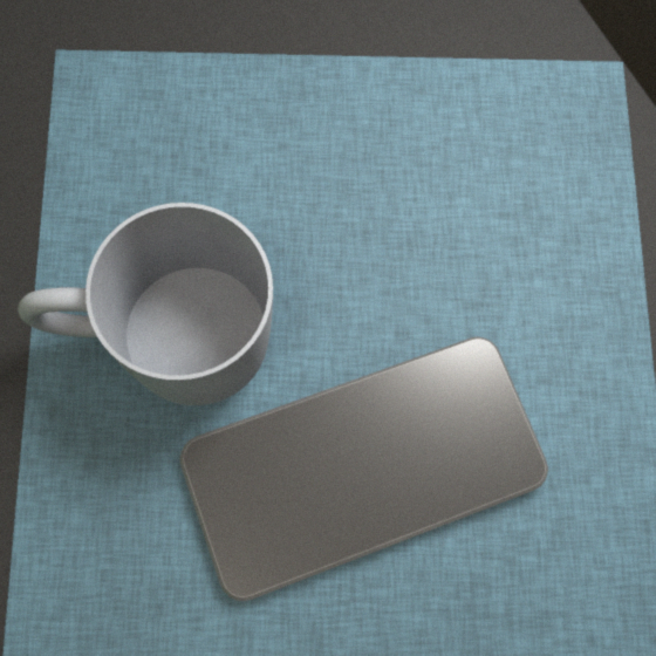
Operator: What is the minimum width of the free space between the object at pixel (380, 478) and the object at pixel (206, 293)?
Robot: 1.3 cm
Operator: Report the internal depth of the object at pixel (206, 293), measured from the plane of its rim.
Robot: 6.8 cm
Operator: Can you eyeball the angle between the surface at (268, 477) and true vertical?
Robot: 90°
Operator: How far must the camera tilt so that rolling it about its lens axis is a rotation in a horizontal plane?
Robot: 16°
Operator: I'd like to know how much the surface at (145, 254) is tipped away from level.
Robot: 87°
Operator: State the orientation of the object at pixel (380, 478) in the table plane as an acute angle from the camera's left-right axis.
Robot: 20°
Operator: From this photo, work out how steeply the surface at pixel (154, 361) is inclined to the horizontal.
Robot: 0°
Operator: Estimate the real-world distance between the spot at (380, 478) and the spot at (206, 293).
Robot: 12.0 cm
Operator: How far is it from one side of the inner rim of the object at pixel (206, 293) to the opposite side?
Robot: 7.1 cm
